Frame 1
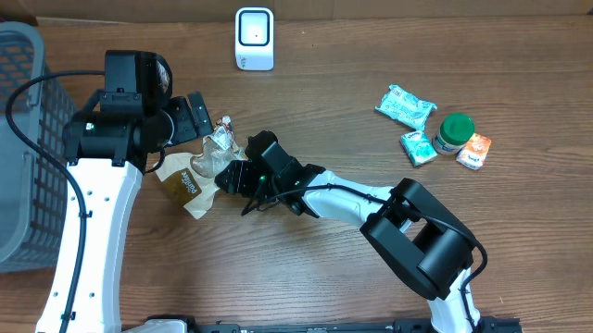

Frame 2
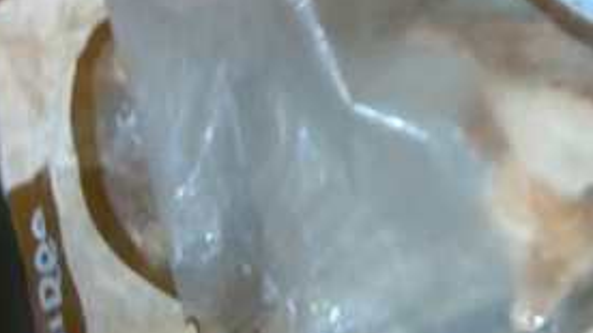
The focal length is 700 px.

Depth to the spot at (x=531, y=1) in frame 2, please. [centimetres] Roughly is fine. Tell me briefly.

Around 10cm.

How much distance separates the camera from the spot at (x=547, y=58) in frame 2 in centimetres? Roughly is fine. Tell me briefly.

Approximately 9cm.

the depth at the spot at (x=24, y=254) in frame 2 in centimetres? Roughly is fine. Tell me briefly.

Around 36cm.

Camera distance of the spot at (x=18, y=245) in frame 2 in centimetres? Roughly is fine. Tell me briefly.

About 37cm.

